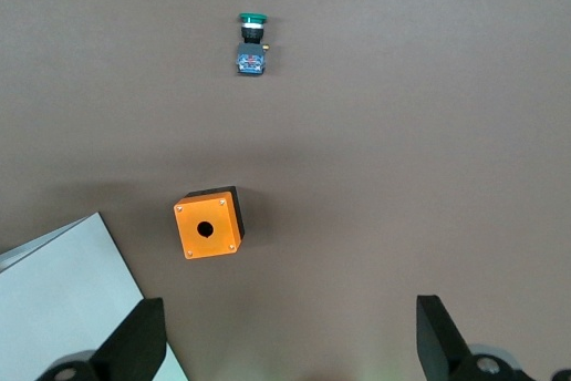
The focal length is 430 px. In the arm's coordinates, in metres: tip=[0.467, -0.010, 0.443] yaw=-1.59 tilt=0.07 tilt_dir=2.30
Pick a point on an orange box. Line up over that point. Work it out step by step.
Orange box: at (209, 220)
Going straight down, the gripper lands at: (324, 138)
Error right in the image ≈ -0.152 m
Error up in the image ≈ -0.100 m
Image right, in the arm's axes = (cos(yaw), sin(yaw)) = (cos(-1.59), sin(-1.59)) = (-0.019, -1.000)
Image up, in the arm's axes = (-sin(yaw), cos(yaw)) = (1.000, -0.019)
Move = error right × image right + error up × image up = -0.152 × (-0.019, -1.000) + (-0.100) × (1.000, -0.019) = (-0.097, 0.154) m
New position = tip + move = (0.467, -0.010) + (-0.097, 0.154) = (0.370, 0.144) m
Length of the move = √((-0.097)² + 0.154²) = 0.182 m
Lined up to begin with (within 0.02 m)? 0.182 ≥ 0.02, so no
